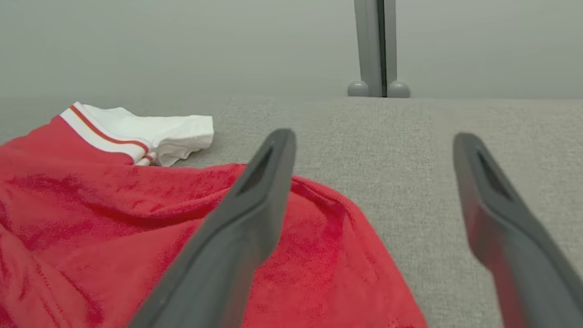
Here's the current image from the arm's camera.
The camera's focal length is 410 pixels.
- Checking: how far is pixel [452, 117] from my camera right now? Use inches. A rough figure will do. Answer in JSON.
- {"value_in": 13}
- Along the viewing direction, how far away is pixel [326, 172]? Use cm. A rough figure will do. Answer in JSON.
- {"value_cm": 29}
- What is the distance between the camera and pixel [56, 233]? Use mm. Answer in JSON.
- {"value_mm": 266}
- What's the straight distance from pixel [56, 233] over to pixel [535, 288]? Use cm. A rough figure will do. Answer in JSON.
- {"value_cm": 27}
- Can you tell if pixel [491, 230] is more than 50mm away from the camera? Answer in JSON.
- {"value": true}
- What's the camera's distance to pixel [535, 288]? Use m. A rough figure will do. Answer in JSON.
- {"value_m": 0.06}
